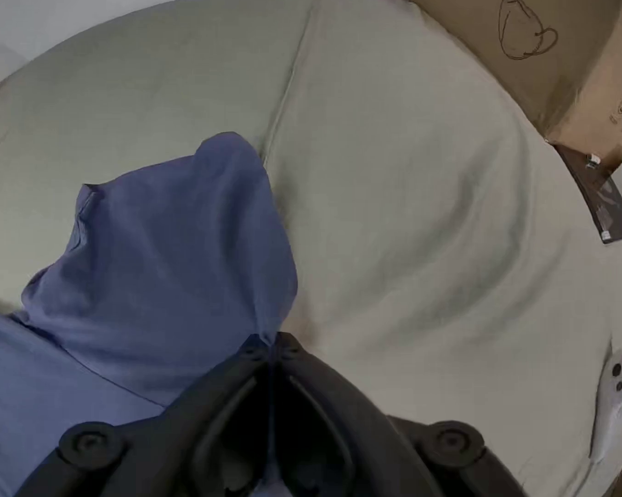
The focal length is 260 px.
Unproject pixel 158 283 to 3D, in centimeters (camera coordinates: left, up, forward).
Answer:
(9.1, -2.3, 13.8)

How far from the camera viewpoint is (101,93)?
0.720 ft

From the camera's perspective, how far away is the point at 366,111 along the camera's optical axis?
0.22m

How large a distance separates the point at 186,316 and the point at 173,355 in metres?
0.02

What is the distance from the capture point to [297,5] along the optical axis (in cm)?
34.8

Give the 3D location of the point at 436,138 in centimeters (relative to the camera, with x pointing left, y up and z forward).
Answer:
(-12.2, 9.9, 21.6)

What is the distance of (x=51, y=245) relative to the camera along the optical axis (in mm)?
143

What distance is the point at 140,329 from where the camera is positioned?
0.13 meters

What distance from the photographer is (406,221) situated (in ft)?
0.58

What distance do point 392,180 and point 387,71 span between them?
17.3 centimetres

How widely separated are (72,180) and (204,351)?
20.6cm

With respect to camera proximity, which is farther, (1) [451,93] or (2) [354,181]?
(1) [451,93]

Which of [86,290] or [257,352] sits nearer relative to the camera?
[257,352]

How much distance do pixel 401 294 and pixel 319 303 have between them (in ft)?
0.17

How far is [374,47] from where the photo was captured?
282mm

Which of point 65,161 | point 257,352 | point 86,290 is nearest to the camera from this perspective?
point 257,352

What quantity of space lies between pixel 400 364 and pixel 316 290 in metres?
0.07

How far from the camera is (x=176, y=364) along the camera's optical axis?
0.12m

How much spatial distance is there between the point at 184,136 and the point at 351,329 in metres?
0.20

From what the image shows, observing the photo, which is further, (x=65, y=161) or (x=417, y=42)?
(x=417, y=42)

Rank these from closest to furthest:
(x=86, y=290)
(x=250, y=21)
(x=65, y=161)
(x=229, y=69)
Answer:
(x=86, y=290) < (x=65, y=161) < (x=229, y=69) < (x=250, y=21)

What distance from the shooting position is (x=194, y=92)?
0.22 m

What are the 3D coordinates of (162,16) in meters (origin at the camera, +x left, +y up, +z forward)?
(0.292, 0.492, 0.336)
